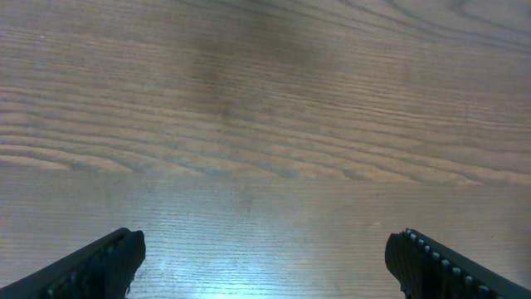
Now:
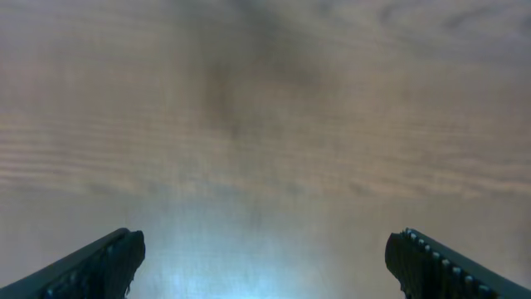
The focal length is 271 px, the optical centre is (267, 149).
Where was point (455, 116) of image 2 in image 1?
[454, 104]
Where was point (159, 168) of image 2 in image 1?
[144, 149]
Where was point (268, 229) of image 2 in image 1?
[258, 215]
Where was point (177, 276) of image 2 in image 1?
[162, 262]
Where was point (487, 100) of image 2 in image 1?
[487, 87]
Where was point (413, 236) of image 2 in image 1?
on the gripper
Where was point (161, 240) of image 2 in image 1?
[146, 224]
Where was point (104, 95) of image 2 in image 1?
[86, 71]
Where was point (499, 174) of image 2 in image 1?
[495, 164]
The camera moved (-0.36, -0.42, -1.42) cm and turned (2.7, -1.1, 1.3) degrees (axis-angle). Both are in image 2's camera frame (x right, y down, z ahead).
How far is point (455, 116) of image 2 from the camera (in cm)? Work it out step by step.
In image 1: (454, 104)
Lens distortion: small
With the camera's turn undone = (454, 104) rotated by (-2.7, 1.1, -1.3) degrees = (459, 112)
Parallax in x = 459 - 455 = 4 px, too small to triangulate
Depth ~ 37.7 cm
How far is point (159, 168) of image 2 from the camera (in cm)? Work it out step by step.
In image 1: (144, 149)
Lens distortion: small
With the camera's turn undone = (144, 149) rotated by (-2.7, 1.1, -1.3) degrees = (150, 164)
Parallax in x = 150 - 159 = -9 px, too small to triangulate
Depth ~ 31.1 cm
